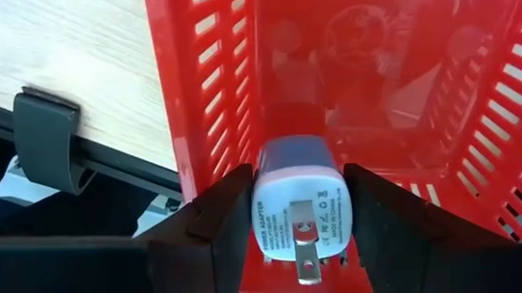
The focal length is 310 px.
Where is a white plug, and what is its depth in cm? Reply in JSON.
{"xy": [301, 201], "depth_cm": 8.4}
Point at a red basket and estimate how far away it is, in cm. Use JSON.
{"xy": [392, 50], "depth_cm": 12.2}
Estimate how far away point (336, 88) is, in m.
0.13
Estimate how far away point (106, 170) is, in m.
0.16
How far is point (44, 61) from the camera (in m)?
0.13
